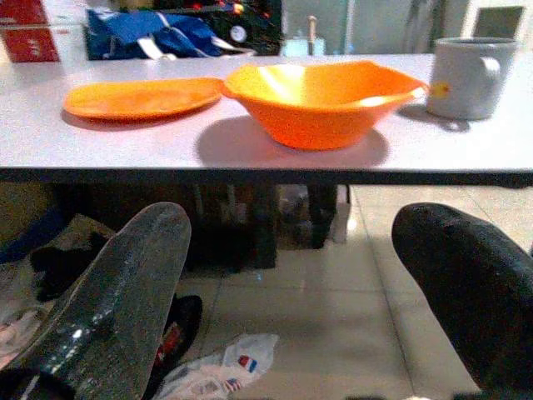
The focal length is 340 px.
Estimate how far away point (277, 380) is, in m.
0.85
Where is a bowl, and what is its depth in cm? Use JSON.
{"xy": [313, 121], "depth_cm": 27.3}
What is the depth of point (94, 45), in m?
1.04
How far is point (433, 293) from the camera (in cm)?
8.6
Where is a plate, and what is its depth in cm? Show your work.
Location: (136, 99)
Edge pixels: (64, 103), (219, 96)
Span in pixels = √((219 − 64)² + (103 − 96)²) = 155 px
Real span ≈ 20.5 cm
Distance from the camera = focal length × real span / span in pixels = 340 × 20.5 / 155 = 45.0 cm
